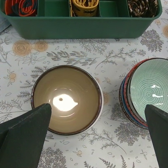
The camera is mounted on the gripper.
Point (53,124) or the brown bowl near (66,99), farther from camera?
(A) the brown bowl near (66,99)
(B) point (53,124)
(A) the brown bowl near (66,99)
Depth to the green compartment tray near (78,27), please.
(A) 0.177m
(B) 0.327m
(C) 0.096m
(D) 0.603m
(B) 0.327m
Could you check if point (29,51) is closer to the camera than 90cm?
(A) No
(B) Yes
(B) Yes
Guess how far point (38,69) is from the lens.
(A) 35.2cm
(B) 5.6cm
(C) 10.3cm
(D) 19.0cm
(A) 35.2cm
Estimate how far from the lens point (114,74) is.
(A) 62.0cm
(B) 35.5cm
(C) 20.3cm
(B) 35.5cm
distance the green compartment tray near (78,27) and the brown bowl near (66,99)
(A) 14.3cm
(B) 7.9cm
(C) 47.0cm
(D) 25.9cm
(A) 14.3cm
